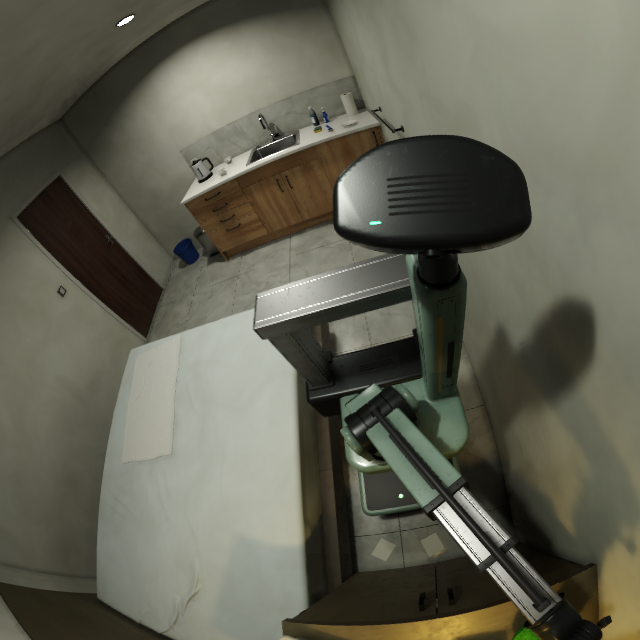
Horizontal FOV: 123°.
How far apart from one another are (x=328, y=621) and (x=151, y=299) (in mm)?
3618

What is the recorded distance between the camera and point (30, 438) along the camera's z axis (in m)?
1.37

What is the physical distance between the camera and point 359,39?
134.4 centimetres

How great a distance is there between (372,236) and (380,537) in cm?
160.0

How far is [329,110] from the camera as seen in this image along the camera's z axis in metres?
2.46

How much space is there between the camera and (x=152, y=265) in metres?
3.38

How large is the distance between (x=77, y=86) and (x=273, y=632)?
13.461 ft

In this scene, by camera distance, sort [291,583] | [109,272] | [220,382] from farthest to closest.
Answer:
1. [109,272]
2. [220,382]
3. [291,583]

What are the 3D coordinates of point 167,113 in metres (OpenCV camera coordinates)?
(-1.570, -2.126, 2.258)

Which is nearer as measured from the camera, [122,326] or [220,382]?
[220,382]

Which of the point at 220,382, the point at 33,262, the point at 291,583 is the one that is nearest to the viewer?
the point at 291,583

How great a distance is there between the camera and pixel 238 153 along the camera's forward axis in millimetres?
2758

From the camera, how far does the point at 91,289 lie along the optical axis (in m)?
2.38

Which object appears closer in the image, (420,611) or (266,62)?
(420,611)

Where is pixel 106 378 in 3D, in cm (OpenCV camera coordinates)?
(-207.2, 56.8, 233.0)

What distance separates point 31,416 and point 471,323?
314.0 centimetres

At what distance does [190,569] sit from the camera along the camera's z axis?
3.189 feet

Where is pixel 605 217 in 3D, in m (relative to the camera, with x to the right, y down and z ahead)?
(0.476, -0.171, 0.310)

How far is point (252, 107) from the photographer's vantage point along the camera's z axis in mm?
2374

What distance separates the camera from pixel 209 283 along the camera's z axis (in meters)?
3.13

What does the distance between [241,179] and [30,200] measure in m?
2.14

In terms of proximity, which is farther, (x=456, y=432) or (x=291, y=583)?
(x=291, y=583)

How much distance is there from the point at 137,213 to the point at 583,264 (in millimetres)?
4153
